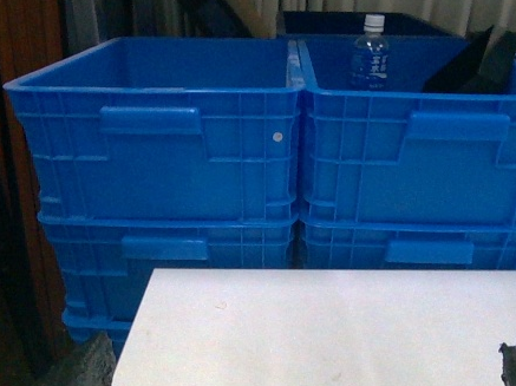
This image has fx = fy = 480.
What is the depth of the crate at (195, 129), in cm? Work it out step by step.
Physical span ≈ 29.4 cm
Opposite edges: (23, 127), (297, 131)
Span in the image = √((297 − 23)² + (131 − 127)²) = 274 px
Depth = focal length × physical span / span in the image = 480 × 29.4 / 274 = 51.5 cm
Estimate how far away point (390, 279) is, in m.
0.563
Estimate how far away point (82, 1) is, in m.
0.761
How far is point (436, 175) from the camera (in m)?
0.539
